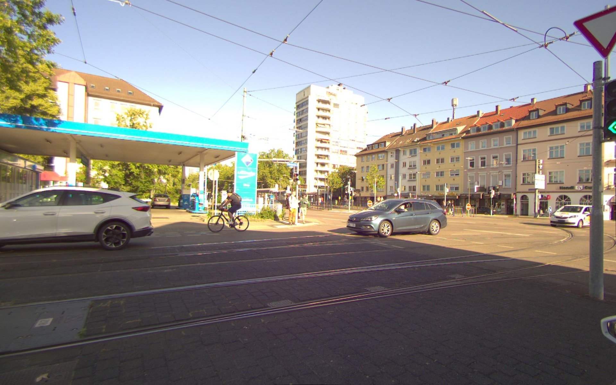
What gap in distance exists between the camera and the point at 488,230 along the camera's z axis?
14619 millimetres

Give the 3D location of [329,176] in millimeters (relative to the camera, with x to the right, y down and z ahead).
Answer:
(4392, -4150, 73682)

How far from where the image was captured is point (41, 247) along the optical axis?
7485mm

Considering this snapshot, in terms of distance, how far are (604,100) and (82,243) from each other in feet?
37.6

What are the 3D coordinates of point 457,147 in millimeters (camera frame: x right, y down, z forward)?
(29700, -9231, 63691)

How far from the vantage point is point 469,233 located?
1304cm

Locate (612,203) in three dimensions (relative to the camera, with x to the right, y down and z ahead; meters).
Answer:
(43.62, 1.16, 45.52)

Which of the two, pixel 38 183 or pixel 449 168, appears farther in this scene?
pixel 449 168

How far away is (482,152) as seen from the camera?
59369 millimetres

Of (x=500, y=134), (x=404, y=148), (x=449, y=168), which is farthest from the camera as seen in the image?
(x=404, y=148)

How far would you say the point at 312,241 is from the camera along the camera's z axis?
31.5 ft

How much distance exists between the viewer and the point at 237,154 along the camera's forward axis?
746 inches

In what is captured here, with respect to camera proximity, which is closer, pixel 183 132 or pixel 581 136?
pixel 183 132

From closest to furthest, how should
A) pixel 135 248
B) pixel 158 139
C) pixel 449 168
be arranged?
1. pixel 135 248
2. pixel 158 139
3. pixel 449 168

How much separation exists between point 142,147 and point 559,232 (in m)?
27.1

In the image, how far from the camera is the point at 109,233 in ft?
25.5

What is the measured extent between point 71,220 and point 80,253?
897 mm

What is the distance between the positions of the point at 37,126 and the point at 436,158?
66.6 meters

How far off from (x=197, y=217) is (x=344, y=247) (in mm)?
12240

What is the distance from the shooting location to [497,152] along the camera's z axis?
187 feet

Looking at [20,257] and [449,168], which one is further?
[449,168]

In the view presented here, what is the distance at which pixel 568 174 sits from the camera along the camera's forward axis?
156ft

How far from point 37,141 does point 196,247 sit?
23325mm
